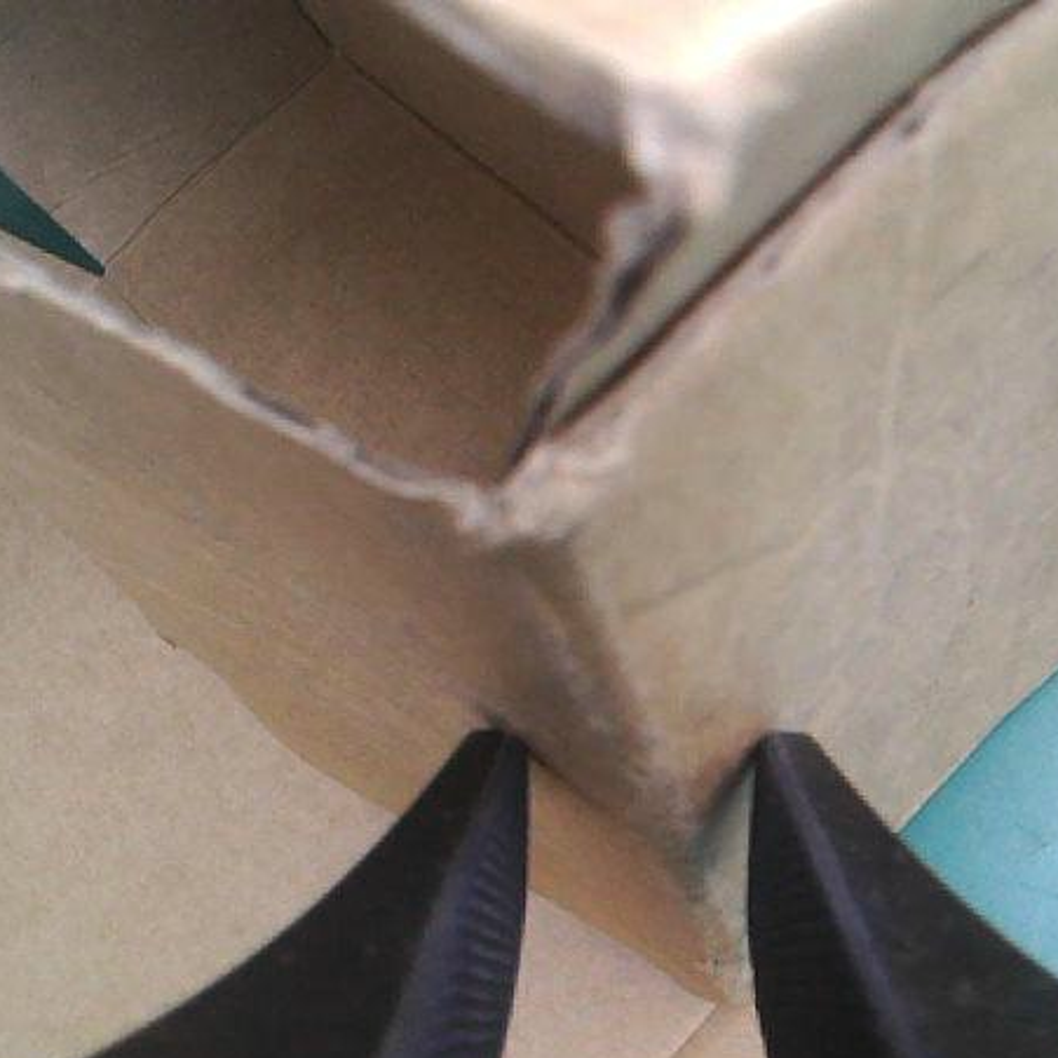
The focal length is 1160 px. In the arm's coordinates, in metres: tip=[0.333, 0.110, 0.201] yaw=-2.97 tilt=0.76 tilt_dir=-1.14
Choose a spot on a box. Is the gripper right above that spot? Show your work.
Box: pixel (653, 385)
Going straight down, the gripper lands at: (639, 813)
Error right in the image ≈ 0.013 m
Error up in the image ≈ 0.019 m
Image right, in the arm's axes = (cos(yaw), sin(yaw)) = (cos(-2.97), sin(-2.97)) = (-0.985, -0.171)
Image up, in the arm's axes = (-sin(yaw), cos(yaw)) = (0.171, -0.985)
Move = error right * image right + error up * image up = 0.013 * (-0.985, -0.171) + 0.019 * (0.171, -0.985) = (-0.010, -0.021) m
Target = tip + move = (0.333, 0.110) + (-0.010, -0.021) = (0.323, 0.089) m
Length of the move = sqrt((-0.010)^2 + (-0.021)^2) = 0.023 m
Lined up (within 0.02 m)? 0.023 >= 0.02, so no
